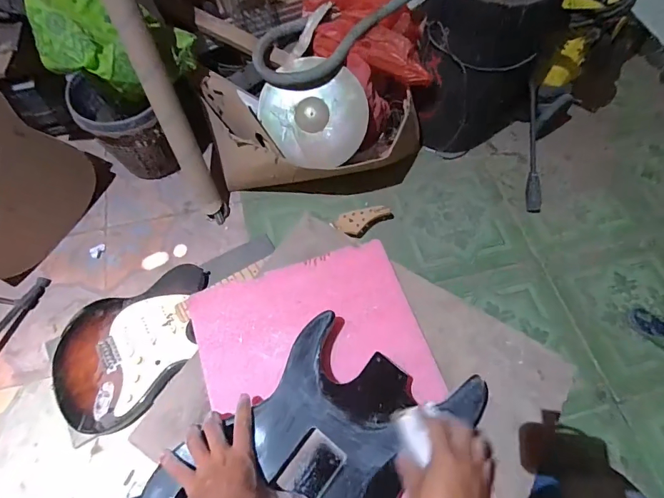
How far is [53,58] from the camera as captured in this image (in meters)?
0.903

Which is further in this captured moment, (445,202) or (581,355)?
(445,202)

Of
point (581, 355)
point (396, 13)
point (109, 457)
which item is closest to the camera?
point (109, 457)

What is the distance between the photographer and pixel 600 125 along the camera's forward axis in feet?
4.545

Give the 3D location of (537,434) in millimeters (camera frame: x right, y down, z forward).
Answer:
(295, 267, 586)

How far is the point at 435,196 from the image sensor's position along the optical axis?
1.259 meters

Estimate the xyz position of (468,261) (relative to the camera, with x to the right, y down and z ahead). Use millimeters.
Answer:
(384, 35, 1145)

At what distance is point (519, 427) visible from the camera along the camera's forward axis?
1.936 ft

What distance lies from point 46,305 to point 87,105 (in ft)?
1.783

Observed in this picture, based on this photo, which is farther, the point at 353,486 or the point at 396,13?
the point at 396,13

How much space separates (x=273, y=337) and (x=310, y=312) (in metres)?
0.071

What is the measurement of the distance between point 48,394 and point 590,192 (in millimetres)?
1577

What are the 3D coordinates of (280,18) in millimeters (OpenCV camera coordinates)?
(-151, -675, 1191)

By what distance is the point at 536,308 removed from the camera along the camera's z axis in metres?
1.112

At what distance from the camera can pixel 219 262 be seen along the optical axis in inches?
45.60

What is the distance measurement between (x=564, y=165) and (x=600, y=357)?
1.966 ft

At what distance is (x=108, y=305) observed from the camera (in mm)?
1029

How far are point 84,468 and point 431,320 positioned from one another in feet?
2.782

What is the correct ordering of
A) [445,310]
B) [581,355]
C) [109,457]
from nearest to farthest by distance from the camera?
[445,310] < [109,457] < [581,355]

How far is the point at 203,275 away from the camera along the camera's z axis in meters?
1.093

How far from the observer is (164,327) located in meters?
1.005

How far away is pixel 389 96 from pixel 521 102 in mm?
462

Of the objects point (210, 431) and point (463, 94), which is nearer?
point (210, 431)
